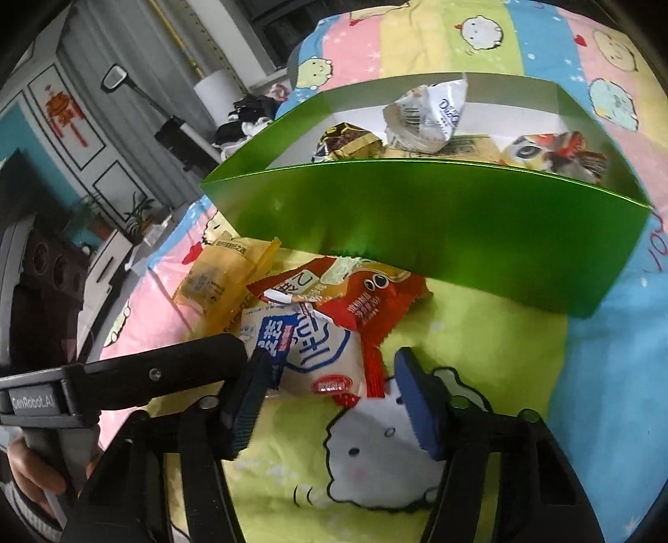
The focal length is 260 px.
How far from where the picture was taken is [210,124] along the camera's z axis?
1064 mm

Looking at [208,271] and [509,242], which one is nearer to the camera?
[509,242]

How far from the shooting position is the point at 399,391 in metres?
0.11

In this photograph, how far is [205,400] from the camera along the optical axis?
0.07 m

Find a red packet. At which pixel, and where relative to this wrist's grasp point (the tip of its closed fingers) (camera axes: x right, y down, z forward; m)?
[367,300], offset (0.014, -0.030, -0.025)

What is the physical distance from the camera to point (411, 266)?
0.14 meters

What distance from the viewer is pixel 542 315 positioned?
0.10m

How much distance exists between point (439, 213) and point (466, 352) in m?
0.07

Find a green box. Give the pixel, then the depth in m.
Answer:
(417, 217), 0.102 m

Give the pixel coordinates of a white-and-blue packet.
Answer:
(317,355)

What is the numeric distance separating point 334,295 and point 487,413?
82 mm

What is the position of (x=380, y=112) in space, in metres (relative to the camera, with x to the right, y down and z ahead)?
(0.056, -0.199, 0.244)

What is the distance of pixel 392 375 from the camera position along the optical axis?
0.12m

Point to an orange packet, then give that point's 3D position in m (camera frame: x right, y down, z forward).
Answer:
(221,275), at (-0.075, -0.007, 0.164)

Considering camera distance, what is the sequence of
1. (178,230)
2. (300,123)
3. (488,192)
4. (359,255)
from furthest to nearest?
(178,230) → (300,123) → (359,255) → (488,192)

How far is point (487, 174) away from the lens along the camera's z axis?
66 mm

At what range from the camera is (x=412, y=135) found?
159 mm

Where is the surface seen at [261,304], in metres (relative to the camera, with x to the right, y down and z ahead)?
(-0.048, 0.013, 0.171)

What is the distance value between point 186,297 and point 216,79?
1.00 meters

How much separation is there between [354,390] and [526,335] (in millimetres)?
87

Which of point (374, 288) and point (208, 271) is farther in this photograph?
point (208, 271)

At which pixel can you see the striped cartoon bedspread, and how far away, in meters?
(480, 355), 0.103 meters
